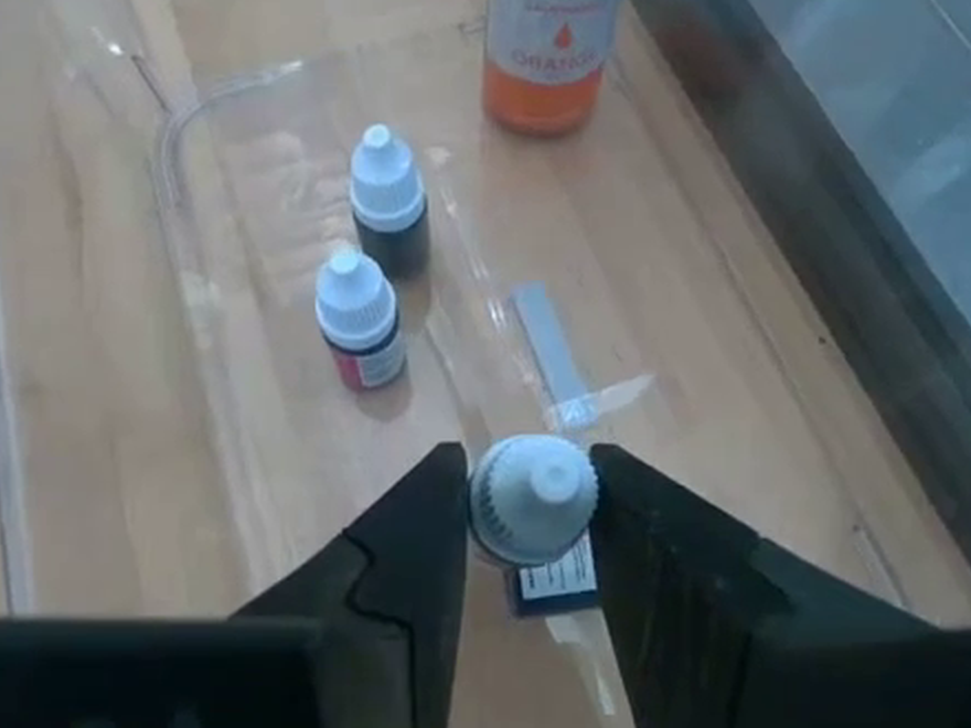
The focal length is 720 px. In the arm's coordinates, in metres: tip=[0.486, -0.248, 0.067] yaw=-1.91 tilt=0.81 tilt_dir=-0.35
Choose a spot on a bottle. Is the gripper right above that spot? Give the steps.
Bottle: at (552, 16)
Going straight down, the gripper lands at: (521, 498)
Gap right in the picture ~ 0.012 m
Gap up in the picture ~ 0.117 m
Picture right, in the arm's axes = (cos(yaw), sin(yaw)) = (cos(-1.91), sin(-1.91)) = (-0.333, -0.943)
Picture up, in the arm's axes = (-sin(yaw), cos(yaw)) = (0.943, -0.333)
Move = gap right * picture right + gap up * picture up = 0.012 * (-0.333, -0.943) + 0.117 * (0.943, -0.333) = (0.106, -0.050) m
Target = tip + move = (0.486, -0.248) + (0.106, -0.050) = (0.592, -0.298) m
Length of the move = sqrt(0.106**2 + (-0.050)**2) = 0.117 m
Lined up (within 0.02 m)? 0.117 >= 0.02, so no
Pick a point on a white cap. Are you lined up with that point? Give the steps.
White cap: at (385, 193)
Going straight down, the gripper lands at: (521, 498)
Gap right in the picture ~ -0.026 m
Gap up in the picture ~ 0.077 m
Picture right, in the arm's axes = (cos(yaw), sin(yaw)) = (cos(-1.91), sin(-1.91)) = (-0.333, -0.943)
Picture up, in the arm's axes = (-sin(yaw), cos(yaw)) = (0.943, -0.333)
Move = gap right * picture right + gap up * picture up = -0.026 * (-0.333, -0.943) + 0.077 * (0.943, -0.333) = (0.081, -0.001) m
Target = tip + move = (0.486, -0.248) + (0.081, -0.001) = (0.567, -0.249) m
Length of the move = sqrt(0.081**2 + (-0.001)**2) = 0.081 m
Lined up (within 0.02 m)? 0.081 >= 0.02, so no
